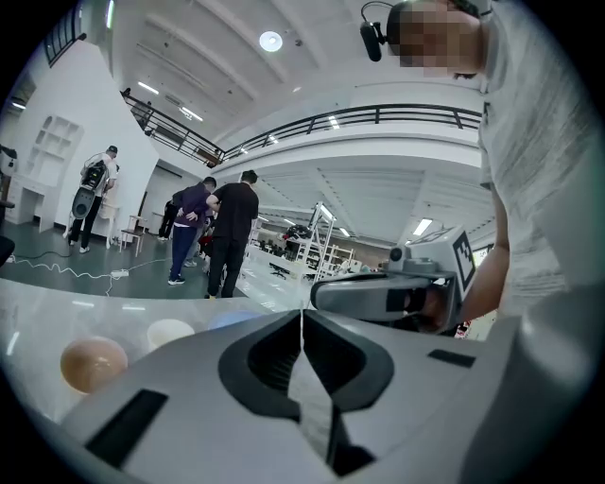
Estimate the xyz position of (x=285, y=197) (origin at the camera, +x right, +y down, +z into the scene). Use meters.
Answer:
(-0.567, -1.497, 4.767)

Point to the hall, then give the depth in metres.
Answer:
(232, 237), 1.461 metres

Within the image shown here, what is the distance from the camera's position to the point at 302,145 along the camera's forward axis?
2109 millimetres

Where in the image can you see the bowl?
(92, 364)

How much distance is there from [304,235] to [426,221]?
2578 millimetres

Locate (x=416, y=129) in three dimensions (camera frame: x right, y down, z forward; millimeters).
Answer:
(1403, -1364, 1180)

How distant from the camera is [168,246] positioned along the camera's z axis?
3.154 m

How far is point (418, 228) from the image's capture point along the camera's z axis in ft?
9.033

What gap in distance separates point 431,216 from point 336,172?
243.3cm

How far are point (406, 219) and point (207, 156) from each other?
22.001 feet

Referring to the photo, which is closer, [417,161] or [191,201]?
[417,161]

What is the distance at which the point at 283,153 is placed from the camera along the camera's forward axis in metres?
2.369

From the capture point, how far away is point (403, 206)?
2873mm

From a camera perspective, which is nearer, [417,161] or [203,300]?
[203,300]

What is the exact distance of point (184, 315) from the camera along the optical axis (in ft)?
1.082

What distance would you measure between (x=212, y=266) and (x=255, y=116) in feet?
18.146

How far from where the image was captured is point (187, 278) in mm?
2034

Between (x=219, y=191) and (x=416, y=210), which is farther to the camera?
(x=416, y=210)

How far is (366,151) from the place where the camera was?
157.3 cm
